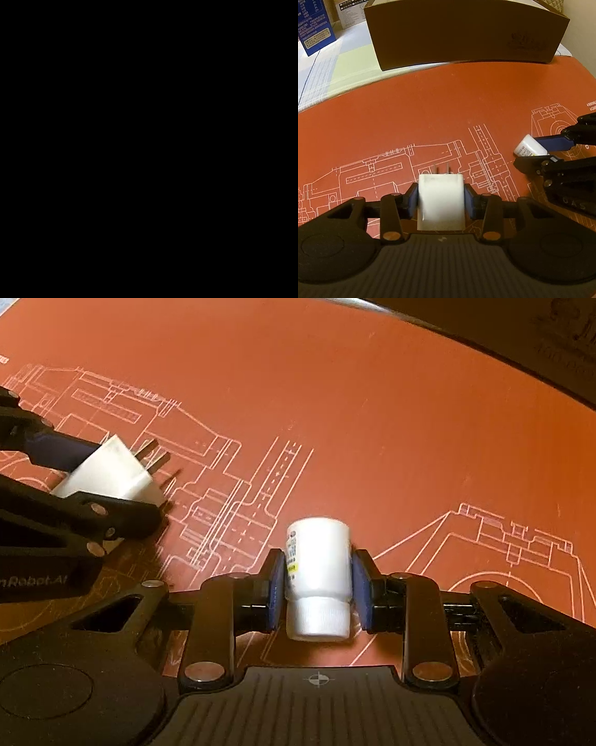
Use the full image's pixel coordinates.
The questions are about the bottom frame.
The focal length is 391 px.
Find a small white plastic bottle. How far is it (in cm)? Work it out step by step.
Pixel: (318, 577)
Opposite edges: (316, 516), (320, 642)
Apparent span = √((320 - 316)² + (642 - 516)²) = 126 px
True span ≈ 4.4 cm
Depth = focal length · true span / apparent span = 391 · 4.4 / 126 = 13.7 cm
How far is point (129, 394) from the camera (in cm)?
23.3
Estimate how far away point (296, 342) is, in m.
0.253
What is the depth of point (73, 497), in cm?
12.7
